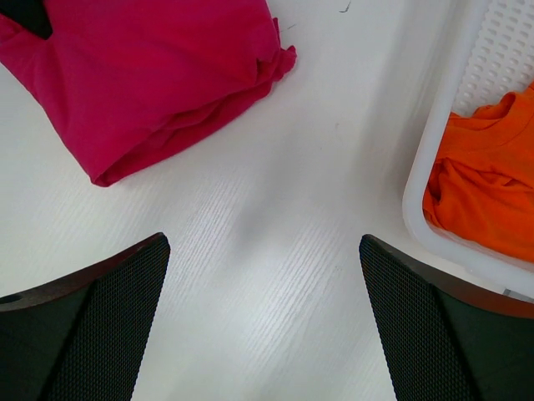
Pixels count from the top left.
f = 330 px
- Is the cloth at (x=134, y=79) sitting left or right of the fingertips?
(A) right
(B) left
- (B)
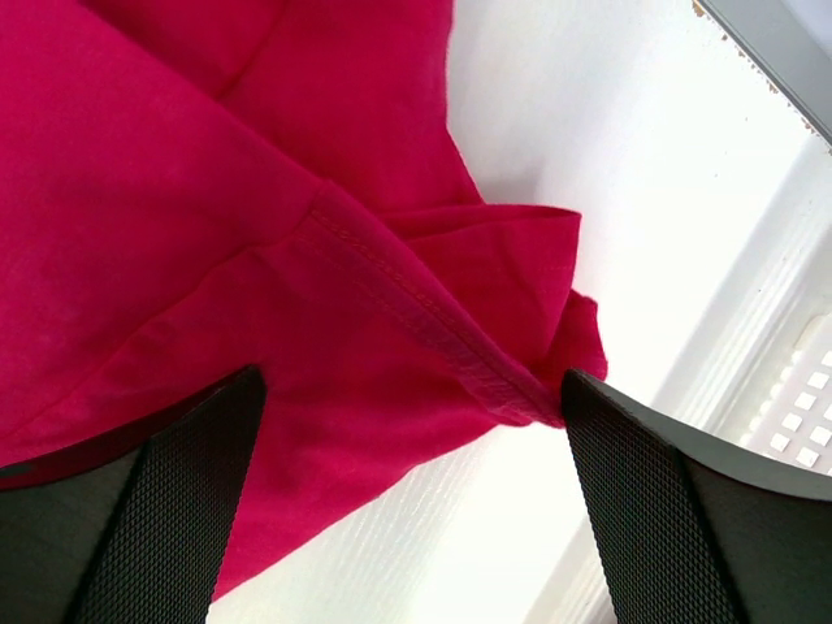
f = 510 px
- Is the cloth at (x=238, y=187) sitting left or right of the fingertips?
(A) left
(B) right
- (A)
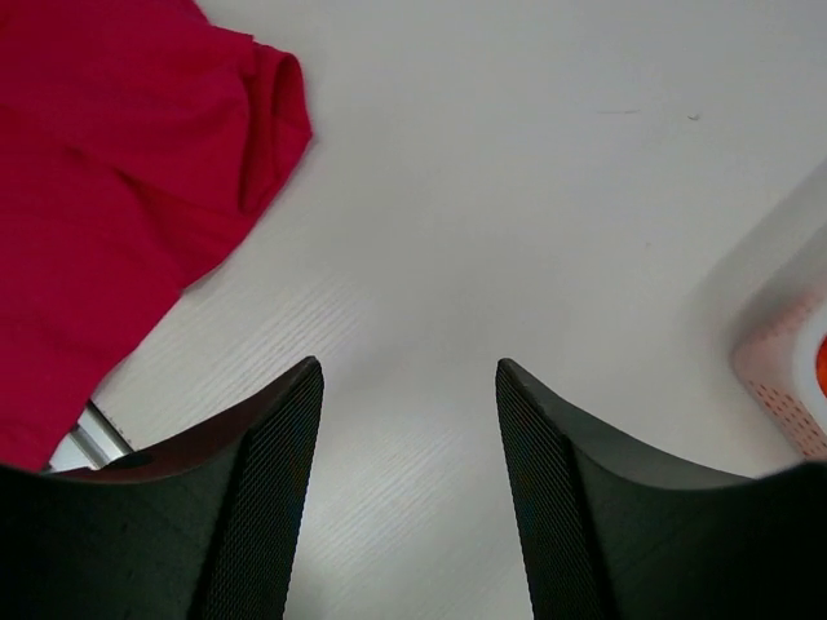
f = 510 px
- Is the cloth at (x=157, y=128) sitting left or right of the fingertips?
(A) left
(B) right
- (A)
